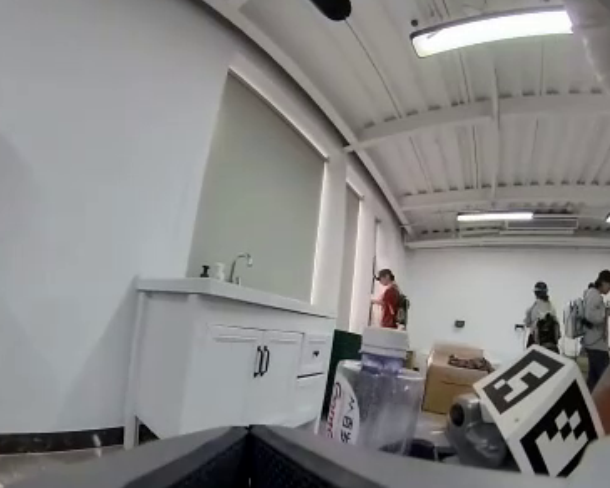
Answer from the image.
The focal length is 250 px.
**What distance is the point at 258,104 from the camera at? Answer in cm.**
207.1 cm.

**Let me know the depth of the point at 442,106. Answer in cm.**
252.2 cm.

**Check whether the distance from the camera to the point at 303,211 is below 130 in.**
Yes.

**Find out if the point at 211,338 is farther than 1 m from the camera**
No.

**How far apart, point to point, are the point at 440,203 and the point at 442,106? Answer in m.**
1.738 m.

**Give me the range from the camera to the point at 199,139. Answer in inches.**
53.9 in.

